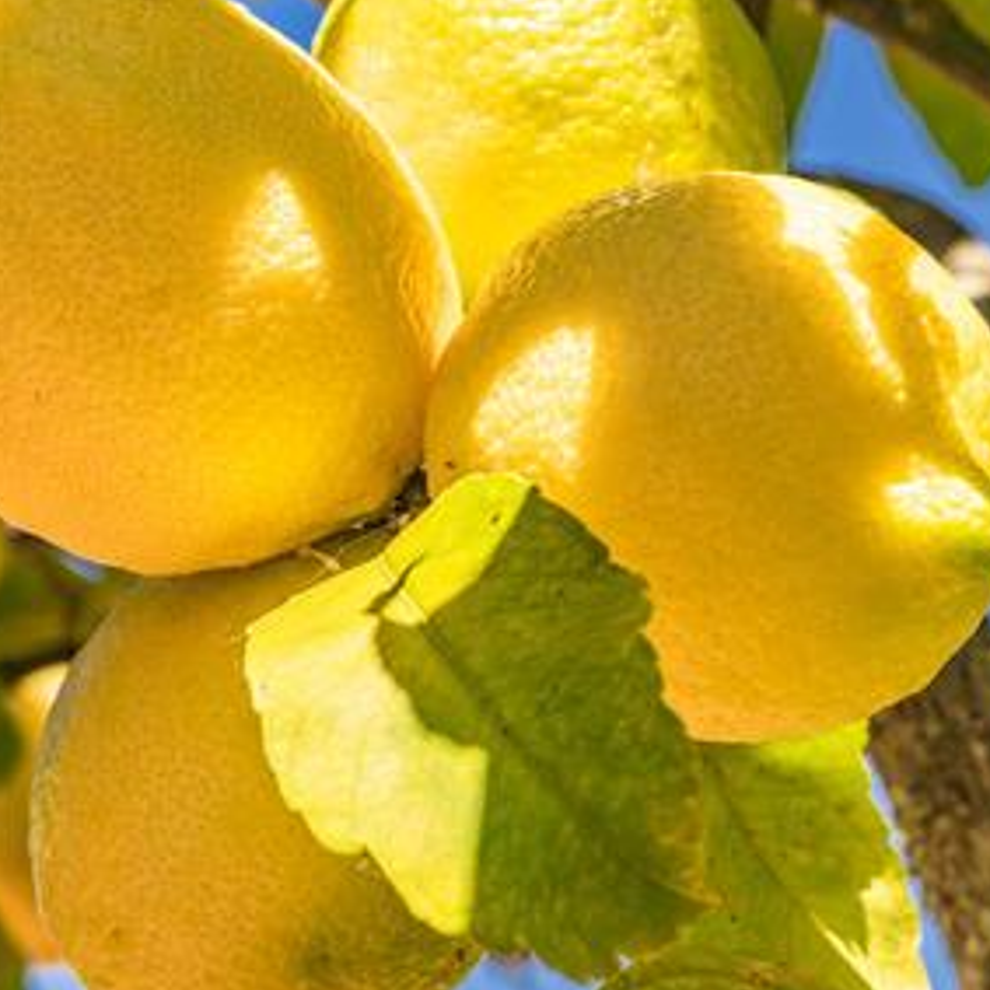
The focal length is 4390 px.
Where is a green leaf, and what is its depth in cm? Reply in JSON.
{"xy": [491, 732], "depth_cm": 48.0}
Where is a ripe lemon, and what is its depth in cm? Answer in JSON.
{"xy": [127, 264], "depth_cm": 52.4}
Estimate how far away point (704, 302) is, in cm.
50.5
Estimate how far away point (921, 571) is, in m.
0.494
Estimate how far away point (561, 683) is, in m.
0.478
